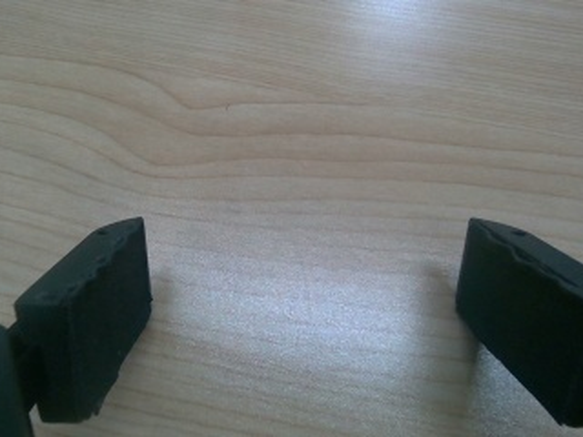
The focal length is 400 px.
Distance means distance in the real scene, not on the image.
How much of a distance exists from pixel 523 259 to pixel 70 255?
0.083 metres

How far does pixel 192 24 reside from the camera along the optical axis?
0.155 meters

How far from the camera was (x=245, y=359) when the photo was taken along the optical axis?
9.7cm

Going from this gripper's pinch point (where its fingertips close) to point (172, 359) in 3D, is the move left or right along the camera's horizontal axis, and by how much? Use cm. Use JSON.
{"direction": "left", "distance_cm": 3.2}

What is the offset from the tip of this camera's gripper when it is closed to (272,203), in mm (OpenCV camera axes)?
(-8, -11, 6)

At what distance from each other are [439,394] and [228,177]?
0.269 ft

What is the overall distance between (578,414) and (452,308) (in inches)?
1.64

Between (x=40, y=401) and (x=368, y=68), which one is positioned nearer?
(x=40, y=401)

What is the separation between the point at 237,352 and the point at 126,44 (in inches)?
4.83

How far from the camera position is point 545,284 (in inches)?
2.71

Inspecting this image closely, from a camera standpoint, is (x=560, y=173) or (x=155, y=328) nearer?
(x=155, y=328)

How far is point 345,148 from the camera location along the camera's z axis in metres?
0.130

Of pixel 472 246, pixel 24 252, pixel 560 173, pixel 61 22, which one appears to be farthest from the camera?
pixel 61 22

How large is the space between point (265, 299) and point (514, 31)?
0.143 meters

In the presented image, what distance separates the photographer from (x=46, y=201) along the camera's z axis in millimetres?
115

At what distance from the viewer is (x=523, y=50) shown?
0.505ft

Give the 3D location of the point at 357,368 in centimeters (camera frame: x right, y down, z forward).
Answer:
(1.6, 3.7, 9.8)

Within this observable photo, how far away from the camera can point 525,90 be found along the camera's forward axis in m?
0.145

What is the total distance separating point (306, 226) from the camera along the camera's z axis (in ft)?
0.380

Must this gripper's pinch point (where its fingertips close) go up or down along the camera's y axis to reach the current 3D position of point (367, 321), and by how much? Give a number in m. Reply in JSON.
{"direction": "down", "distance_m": 0.020}

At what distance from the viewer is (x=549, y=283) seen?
0.224 ft

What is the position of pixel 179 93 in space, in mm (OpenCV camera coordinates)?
(-40, -44, 137)

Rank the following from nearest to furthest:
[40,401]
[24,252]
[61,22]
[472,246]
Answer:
[40,401] < [472,246] < [24,252] < [61,22]

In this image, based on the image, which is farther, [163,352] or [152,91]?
[152,91]

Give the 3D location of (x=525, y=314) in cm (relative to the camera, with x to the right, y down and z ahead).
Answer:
(4.2, 1.7, 7.4)

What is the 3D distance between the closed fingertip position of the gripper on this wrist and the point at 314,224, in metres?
0.007

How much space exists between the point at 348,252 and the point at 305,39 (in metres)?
0.089
